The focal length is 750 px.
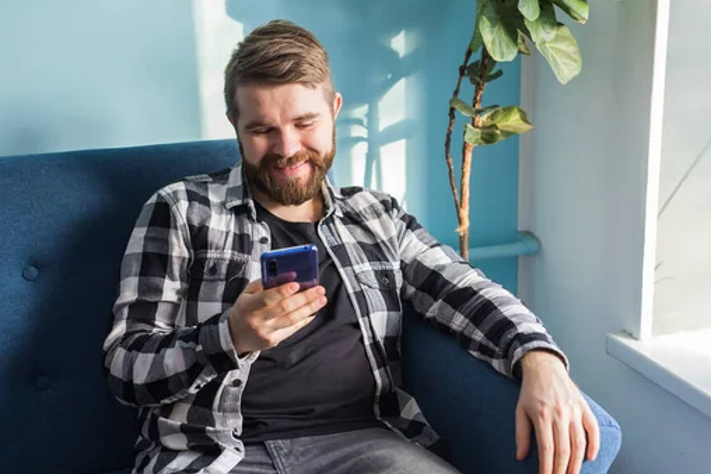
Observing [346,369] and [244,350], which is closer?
[244,350]

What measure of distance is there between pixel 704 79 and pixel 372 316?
2.87 ft

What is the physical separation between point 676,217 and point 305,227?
2.71 feet

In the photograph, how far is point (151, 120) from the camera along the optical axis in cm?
168

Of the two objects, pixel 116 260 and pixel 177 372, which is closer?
pixel 177 372

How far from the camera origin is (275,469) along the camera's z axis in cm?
122

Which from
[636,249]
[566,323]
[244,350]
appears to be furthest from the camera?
[566,323]

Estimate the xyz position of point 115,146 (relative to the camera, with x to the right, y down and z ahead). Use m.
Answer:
(-0.54, -0.20, 1.67)

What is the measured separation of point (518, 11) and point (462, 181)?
40 centimetres

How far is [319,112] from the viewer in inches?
52.5

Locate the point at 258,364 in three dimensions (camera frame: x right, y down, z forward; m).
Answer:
(-0.17, 0.22, 1.27)

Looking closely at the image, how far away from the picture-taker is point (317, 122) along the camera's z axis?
1330mm

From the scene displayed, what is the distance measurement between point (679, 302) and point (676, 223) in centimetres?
18

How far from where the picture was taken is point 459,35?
1.86 metres

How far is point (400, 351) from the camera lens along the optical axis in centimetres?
145

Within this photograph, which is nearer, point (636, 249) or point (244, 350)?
point (244, 350)

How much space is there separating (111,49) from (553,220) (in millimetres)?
1140

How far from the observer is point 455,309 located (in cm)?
134

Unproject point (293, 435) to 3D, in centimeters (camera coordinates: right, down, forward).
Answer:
(-10, 33, 126)

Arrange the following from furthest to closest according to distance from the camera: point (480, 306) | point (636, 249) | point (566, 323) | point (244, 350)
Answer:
point (566, 323)
point (636, 249)
point (480, 306)
point (244, 350)

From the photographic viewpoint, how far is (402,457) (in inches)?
48.4

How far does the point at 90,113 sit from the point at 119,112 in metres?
0.06

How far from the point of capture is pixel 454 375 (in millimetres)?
1279
